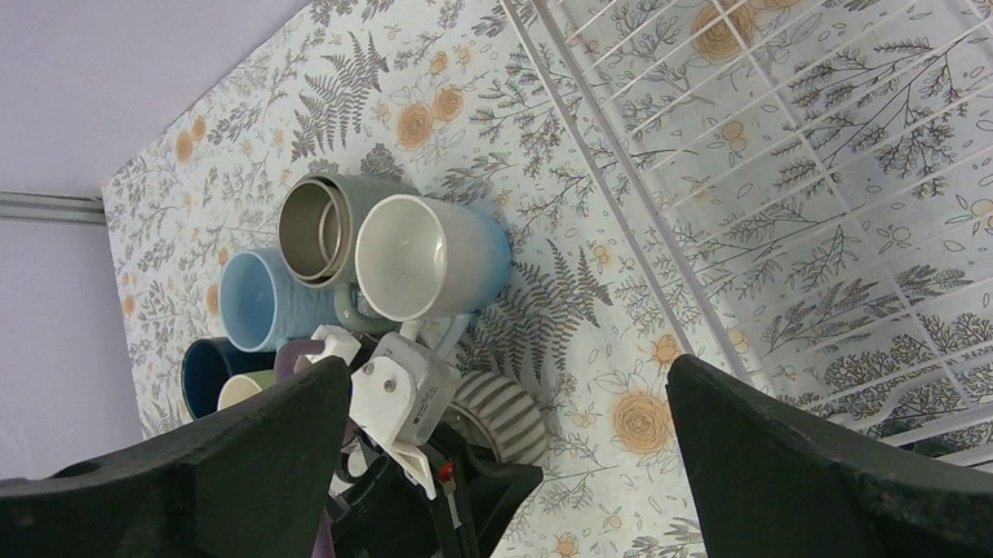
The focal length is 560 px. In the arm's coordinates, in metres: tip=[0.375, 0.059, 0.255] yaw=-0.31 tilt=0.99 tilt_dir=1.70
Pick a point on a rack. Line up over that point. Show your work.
Rack: pixel (858, 221)
Spot straight below the gripper: (723, 322)
Offset right in the picture ≈ 0.074 m
Offset up in the picture ≈ 0.060 m
Picture right, in the arm's axes = (cos(yaw), sin(yaw)) = (cos(-0.31), sin(-0.31)) = (0.952, -0.305)
Picture up, in the arm's axes = (-sin(yaw), cos(yaw)) = (0.305, 0.952)
Move = offset right × picture right + offset up × picture up = 0.074 × (0.952, -0.305) + 0.060 × (0.305, 0.952) = (0.089, 0.035) m
New position = tip + move = (0.375, 0.059) + (0.089, 0.035) = (0.464, 0.094) m
Distance to move = √(0.089² + 0.035²) = 0.096 m
Already lined up (within 0.02 m)? 0.096 ≥ 0.02, so no
